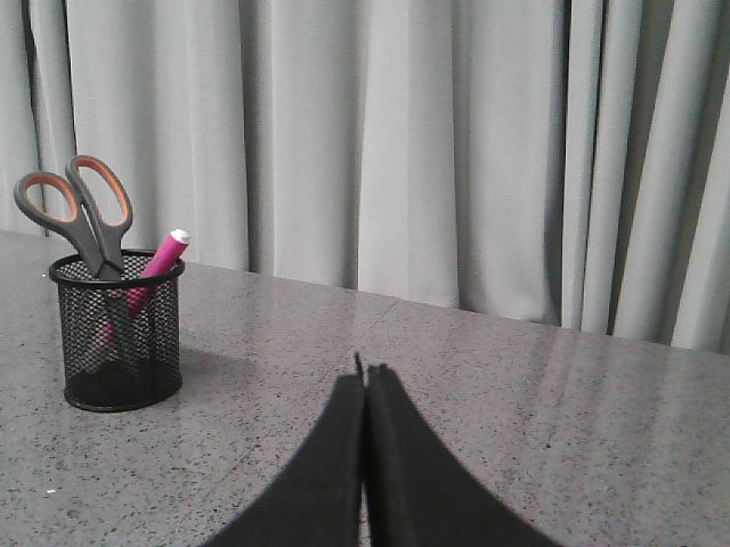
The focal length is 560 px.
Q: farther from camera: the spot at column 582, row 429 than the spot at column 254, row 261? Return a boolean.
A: false
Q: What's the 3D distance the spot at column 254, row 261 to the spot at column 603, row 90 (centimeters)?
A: 48.3
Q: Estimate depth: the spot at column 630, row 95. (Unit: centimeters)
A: 56.8
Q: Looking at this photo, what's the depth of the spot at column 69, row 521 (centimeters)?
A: 28.9
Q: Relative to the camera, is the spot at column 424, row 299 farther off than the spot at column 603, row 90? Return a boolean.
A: true
